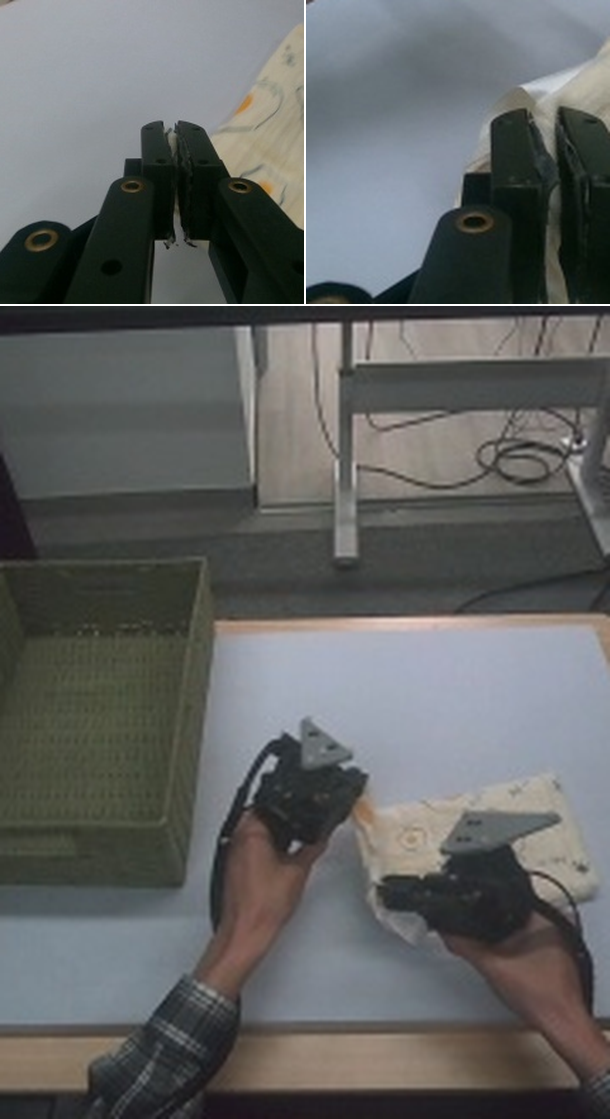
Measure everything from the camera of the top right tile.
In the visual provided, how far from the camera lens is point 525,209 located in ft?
0.257

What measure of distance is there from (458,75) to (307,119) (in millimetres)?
76

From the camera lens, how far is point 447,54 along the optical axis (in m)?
0.223

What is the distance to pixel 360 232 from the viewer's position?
0.184 m

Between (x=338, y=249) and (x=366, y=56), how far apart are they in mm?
103

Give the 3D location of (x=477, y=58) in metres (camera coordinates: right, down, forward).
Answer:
(0.009, -0.044, 0.216)

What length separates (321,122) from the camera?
224mm

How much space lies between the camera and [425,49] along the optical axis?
229 mm

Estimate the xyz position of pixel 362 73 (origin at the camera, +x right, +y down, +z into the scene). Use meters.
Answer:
(-0.047, -0.040, 0.234)

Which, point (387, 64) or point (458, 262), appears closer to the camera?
point (458, 262)

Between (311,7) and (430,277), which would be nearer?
(430,277)

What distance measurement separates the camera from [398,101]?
0.217m

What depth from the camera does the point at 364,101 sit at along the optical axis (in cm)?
22.3

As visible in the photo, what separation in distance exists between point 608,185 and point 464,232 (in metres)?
0.024

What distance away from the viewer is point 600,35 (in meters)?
0.200

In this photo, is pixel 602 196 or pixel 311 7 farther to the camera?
pixel 311 7

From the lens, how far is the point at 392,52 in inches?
9.30

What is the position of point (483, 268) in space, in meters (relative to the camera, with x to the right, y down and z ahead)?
(0.004, 0.015, 0.062)

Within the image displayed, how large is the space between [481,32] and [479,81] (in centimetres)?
3.2

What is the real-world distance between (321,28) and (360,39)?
0.097ft

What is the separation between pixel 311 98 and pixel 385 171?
6.7 cm
